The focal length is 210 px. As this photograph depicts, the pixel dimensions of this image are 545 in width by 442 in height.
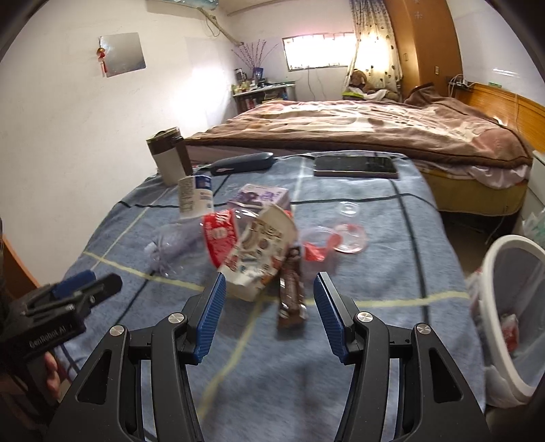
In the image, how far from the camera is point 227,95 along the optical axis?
7.139 ft

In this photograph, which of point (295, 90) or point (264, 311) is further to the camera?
point (295, 90)

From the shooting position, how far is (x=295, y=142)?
2.253ft

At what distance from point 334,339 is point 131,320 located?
21.8 centimetres

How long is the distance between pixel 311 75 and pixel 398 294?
290.9cm

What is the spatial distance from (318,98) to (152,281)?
287.6 cm

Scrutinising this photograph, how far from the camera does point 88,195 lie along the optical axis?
3.081ft

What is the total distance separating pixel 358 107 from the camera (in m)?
1.28

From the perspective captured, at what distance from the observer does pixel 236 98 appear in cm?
231.8

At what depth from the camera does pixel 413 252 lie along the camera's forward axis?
0.18 m

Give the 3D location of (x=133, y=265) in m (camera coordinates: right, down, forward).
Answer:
(-0.199, 0.058, 0.263)

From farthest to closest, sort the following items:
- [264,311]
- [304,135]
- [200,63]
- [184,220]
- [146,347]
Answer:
[200,63] → [304,135] → [184,220] → [264,311] → [146,347]

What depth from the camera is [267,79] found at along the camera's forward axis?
235.8cm

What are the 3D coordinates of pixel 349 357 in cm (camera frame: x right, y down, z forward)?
(3.1, 4.9, 6.3)

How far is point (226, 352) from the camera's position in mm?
149

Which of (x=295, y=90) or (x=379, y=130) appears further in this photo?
(x=295, y=90)

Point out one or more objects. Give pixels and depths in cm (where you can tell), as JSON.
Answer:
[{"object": "white bin", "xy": [491, 272]}, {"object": "printed carton", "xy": [259, 255], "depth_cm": 17.6}, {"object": "brown wrapper", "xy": [291, 292], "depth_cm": 17.6}, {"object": "phone", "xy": [354, 167], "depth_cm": 34.9}]

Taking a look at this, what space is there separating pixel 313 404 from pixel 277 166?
39.1 cm
